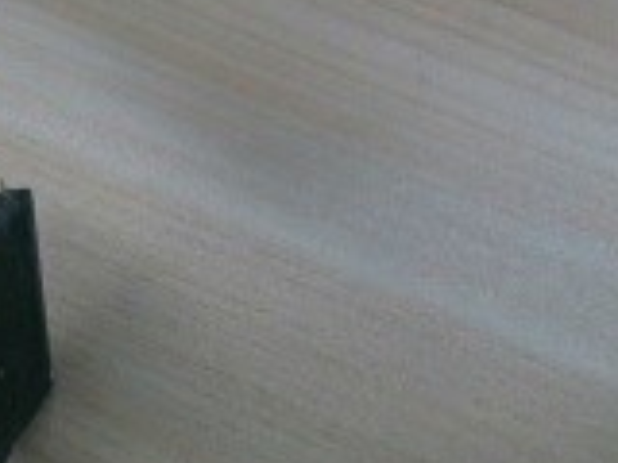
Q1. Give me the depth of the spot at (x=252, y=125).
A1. 11.6 centimeters

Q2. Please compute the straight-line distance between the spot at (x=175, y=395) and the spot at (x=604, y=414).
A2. 5.0 centimeters

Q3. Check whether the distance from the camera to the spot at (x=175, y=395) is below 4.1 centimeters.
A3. nope

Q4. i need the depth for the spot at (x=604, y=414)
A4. 9.8 centimeters

